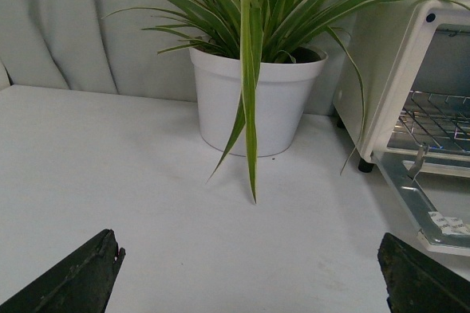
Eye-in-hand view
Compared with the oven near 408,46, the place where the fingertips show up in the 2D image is lower.
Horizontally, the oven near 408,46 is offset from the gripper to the right.
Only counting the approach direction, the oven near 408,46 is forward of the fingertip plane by 25.5 cm.
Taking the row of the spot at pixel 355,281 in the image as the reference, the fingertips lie above it.
